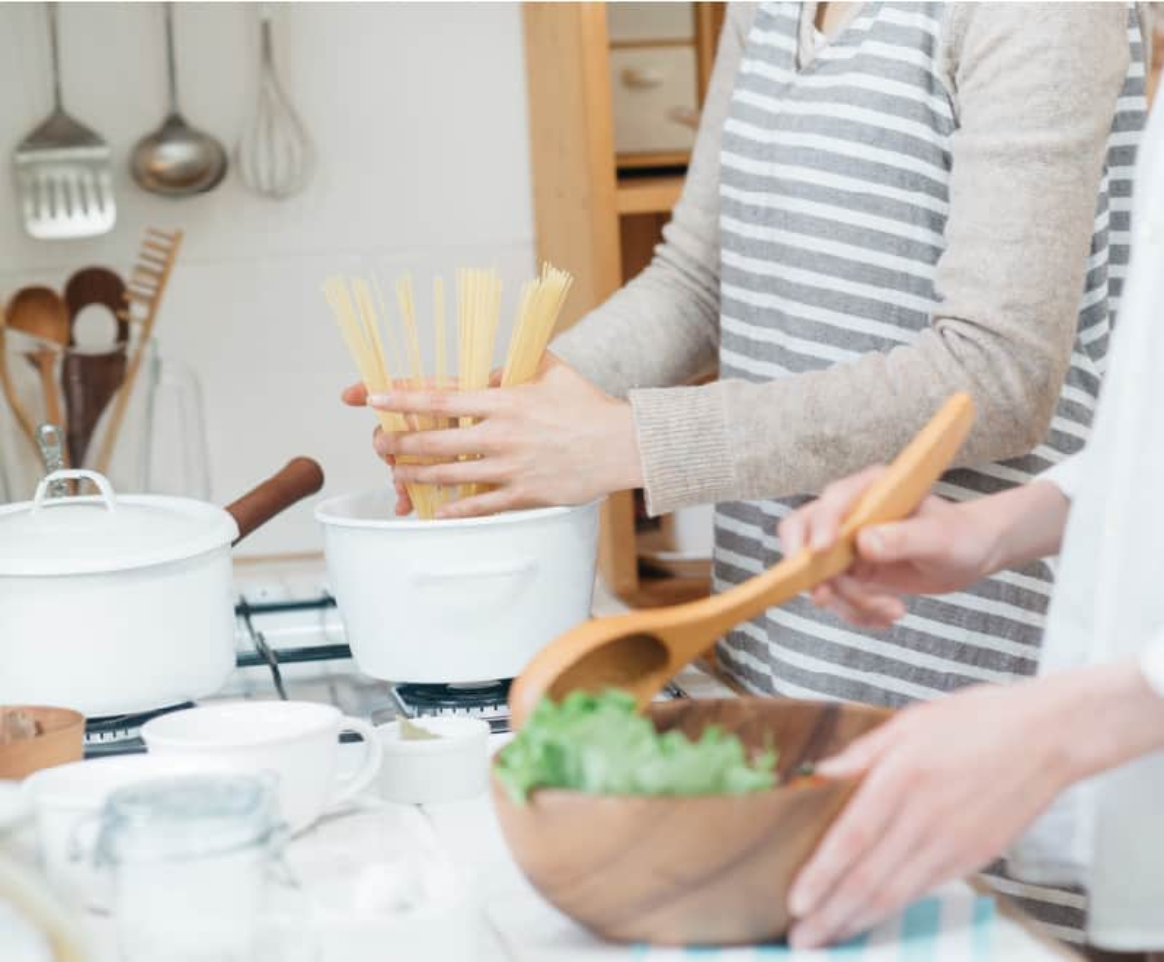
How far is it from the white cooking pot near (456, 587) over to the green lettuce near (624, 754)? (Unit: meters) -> 0.53 m
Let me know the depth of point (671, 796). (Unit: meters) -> 1.48 m
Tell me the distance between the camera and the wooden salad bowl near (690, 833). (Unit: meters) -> 1.48 m
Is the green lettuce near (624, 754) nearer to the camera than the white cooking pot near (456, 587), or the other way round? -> The green lettuce
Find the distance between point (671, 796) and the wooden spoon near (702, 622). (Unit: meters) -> 0.16 m
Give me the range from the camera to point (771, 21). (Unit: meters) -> 2.31 m
